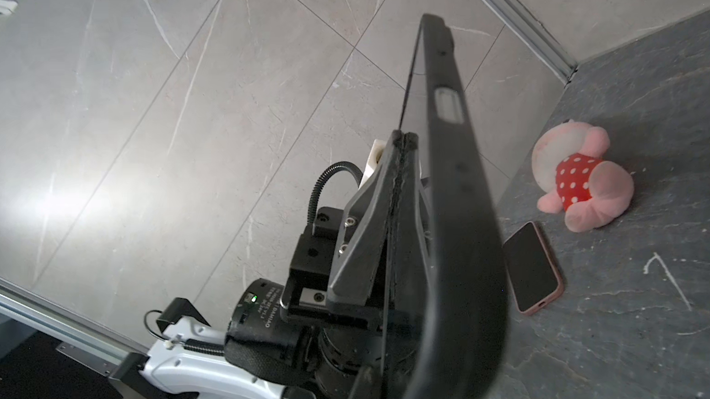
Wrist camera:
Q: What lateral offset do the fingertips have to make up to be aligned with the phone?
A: Right: 7.7 inches.
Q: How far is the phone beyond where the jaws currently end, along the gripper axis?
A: 11.5 inches.
